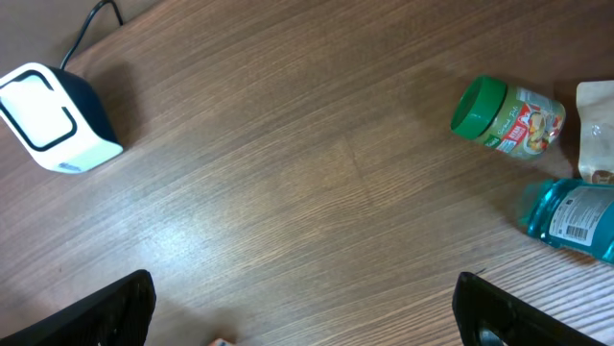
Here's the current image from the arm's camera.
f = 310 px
### Along the approach vector, what's the offset from the TCP to the barcode seen at <577, 232>?
16.6 cm

### Is the barcode seen at <577, 232> on the left or right of the gripper as seen in the photo?
Right

